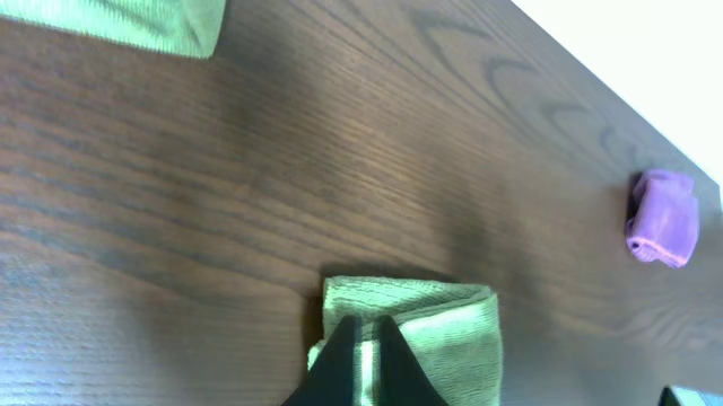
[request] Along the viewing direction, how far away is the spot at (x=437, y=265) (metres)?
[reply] 0.299 metres
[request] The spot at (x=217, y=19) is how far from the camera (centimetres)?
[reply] 19.6 centimetres
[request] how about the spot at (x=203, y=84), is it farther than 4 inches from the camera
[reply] yes
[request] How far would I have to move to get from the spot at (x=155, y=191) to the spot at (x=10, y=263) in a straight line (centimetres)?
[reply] 6.4 centimetres
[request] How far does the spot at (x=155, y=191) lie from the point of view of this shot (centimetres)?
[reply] 19.2 centimetres
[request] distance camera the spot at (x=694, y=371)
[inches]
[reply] 23.2 inches
